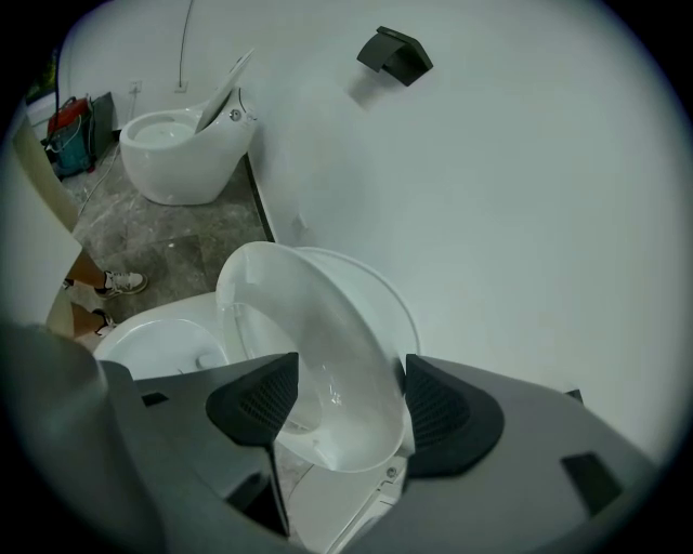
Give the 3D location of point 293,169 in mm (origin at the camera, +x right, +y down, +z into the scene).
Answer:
(-253, -492, 657)

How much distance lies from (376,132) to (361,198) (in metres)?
0.211

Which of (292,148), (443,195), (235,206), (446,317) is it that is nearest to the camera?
(443,195)

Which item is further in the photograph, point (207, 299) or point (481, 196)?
point (207, 299)

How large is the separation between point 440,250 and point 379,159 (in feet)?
1.018

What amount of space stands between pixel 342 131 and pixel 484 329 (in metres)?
0.749

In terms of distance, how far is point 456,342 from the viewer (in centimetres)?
39.7

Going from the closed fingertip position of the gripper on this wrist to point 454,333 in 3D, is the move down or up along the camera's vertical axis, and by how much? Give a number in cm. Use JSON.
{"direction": "down", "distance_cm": 11.2}

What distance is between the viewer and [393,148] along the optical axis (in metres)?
0.377

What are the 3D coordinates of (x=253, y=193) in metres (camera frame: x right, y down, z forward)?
(-0.660, -0.574, 0.973)

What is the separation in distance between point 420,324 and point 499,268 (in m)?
0.265

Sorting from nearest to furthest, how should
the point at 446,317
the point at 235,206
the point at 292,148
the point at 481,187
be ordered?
1. the point at 481,187
2. the point at 446,317
3. the point at 292,148
4. the point at 235,206

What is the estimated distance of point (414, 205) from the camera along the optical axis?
1.282 feet

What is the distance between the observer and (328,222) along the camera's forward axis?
0.597m

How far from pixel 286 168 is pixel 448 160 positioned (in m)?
0.717

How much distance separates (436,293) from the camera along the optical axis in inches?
16.11

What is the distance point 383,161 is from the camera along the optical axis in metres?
0.406

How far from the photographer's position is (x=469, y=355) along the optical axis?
1.237 ft

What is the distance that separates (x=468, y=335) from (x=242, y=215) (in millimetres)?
1257

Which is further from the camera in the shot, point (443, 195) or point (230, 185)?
point (230, 185)

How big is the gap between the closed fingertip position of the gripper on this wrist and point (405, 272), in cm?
39.4

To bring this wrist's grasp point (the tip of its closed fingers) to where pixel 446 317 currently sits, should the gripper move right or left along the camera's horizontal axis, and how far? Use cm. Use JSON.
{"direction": "right", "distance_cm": 27.8}

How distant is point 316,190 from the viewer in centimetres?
59.8

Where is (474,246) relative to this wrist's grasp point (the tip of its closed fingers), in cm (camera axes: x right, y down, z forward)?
(30.2, -12.1, 21.6)

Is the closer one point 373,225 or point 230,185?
point 373,225

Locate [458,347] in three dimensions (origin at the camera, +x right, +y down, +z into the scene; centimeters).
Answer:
(31.6, 20.9, 39.5)

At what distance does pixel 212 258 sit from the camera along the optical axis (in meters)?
0.712
